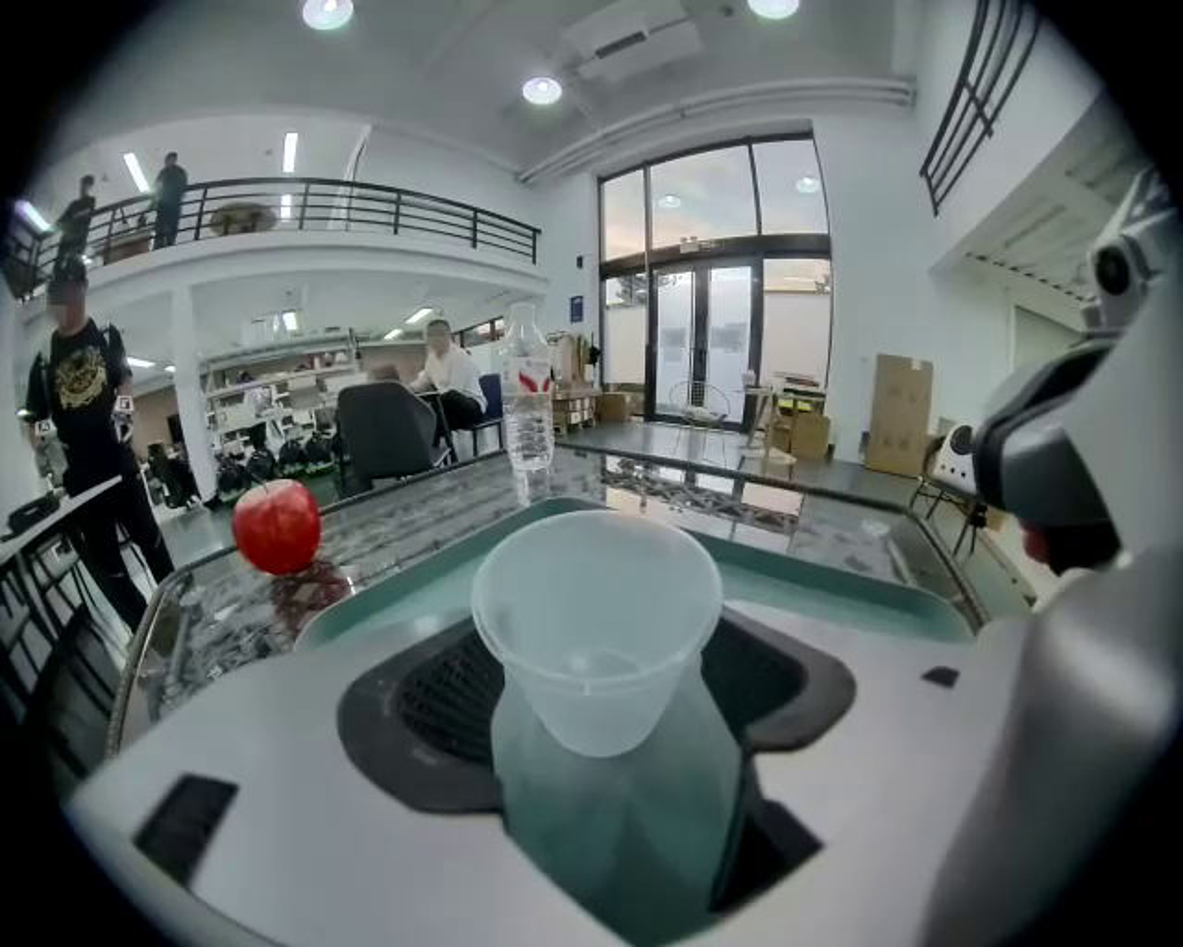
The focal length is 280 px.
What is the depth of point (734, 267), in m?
3.012
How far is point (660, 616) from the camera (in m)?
0.088
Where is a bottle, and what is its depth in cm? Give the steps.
Position in the image: (527, 385)
Endpoints: (501, 388), (551, 386)
Span in pixels = √((551 − 501)² + (388 − 386)²) = 50 px
Real span ≈ 6.7 cm
Distance from the camera = focal length × real span / span in pixels = 280 × 6.7 / 50 = 37.5 cm
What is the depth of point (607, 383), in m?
4.617
